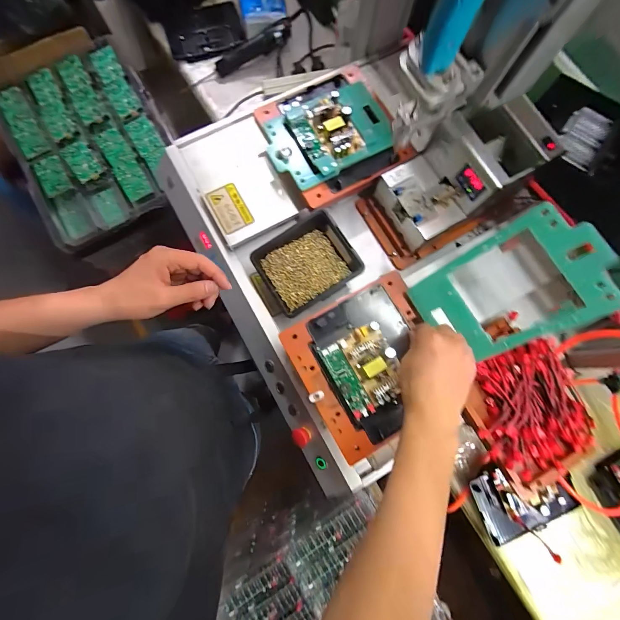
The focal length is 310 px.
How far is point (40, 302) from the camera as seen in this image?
0.343m

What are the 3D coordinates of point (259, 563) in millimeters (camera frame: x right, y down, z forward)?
(-94, 477, 592)

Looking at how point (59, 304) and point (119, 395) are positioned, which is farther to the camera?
point (59, 304)

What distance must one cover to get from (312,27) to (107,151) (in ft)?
1.920

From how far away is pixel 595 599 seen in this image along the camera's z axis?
581 mm

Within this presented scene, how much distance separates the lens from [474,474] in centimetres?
59.1

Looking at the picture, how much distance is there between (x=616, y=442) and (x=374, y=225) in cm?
62.5

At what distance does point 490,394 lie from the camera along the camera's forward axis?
470 millimetres

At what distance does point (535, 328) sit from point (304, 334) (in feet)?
0.922

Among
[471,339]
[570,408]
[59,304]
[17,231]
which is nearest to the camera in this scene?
[59,304]

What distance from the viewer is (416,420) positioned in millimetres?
333

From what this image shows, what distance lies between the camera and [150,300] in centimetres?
33.8

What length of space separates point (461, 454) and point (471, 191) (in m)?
0.481

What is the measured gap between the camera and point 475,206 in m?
0.445

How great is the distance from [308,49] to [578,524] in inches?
46.93

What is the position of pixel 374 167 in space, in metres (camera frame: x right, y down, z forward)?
(0.103, -0.226, 0.500)

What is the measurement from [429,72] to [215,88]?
0.661 meters

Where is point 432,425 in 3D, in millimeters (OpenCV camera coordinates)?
(127, 119, 324)

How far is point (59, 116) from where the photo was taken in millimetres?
795

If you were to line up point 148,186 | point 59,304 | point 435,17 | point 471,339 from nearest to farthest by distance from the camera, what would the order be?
1. point 435,17
2. point 59,304
3. point 471,339
4. point 148,186

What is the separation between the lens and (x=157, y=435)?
0.339 m

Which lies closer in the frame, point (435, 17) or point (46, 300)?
point (435, 17)
